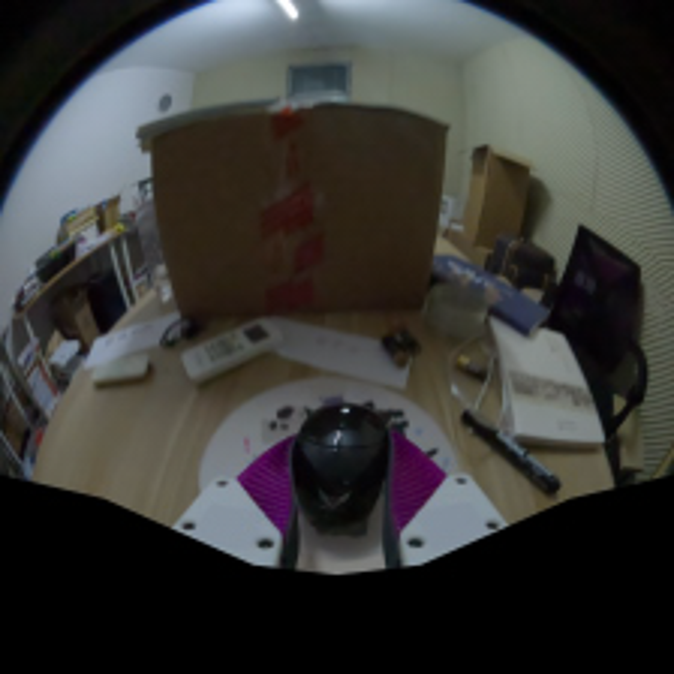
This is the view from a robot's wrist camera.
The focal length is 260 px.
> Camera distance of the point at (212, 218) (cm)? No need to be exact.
30cm
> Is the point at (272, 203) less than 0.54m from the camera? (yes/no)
Yes
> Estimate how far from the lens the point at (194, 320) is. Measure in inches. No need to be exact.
14in
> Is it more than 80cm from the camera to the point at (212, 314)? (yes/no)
No
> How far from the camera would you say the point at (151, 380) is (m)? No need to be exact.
0.28m
